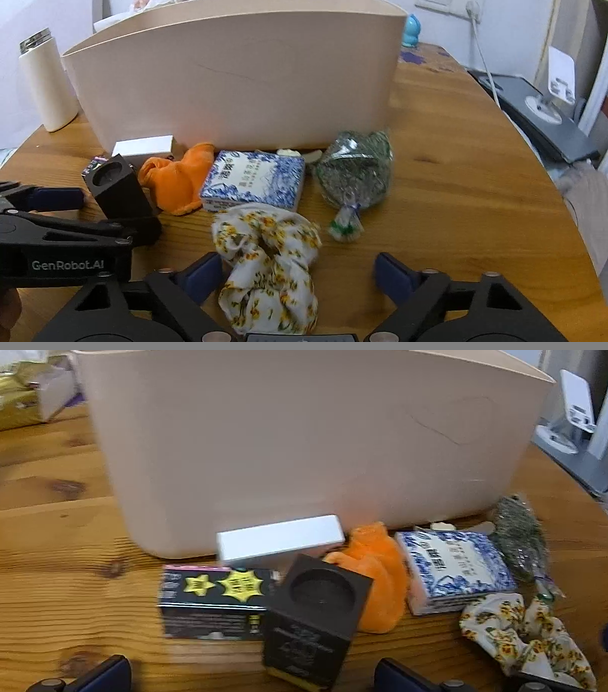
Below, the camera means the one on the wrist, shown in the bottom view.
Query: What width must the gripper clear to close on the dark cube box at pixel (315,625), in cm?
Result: 3.2 centimetres.
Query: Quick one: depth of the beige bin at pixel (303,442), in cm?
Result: 15.6 centimetres.
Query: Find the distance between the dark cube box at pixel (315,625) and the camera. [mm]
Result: 125 millimetres.
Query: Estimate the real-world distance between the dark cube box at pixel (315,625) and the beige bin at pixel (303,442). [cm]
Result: 8.0 centimetres.
